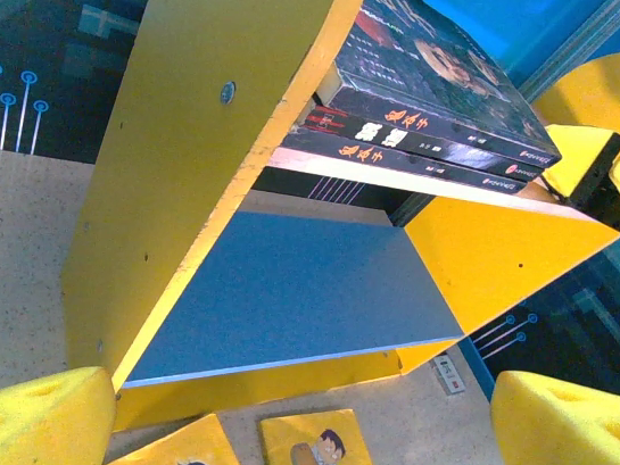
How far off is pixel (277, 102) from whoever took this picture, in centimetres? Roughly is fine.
The depth is 18 centimetres.

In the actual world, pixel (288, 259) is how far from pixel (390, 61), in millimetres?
About 357 millimetres.

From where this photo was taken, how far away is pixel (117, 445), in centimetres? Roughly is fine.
It's roughly 44 centimetres from the lens.

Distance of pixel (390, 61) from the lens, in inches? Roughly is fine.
That's 9 inches.

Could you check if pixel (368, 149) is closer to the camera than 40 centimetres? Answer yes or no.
Yes.

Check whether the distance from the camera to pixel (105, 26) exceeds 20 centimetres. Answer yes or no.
Yes.

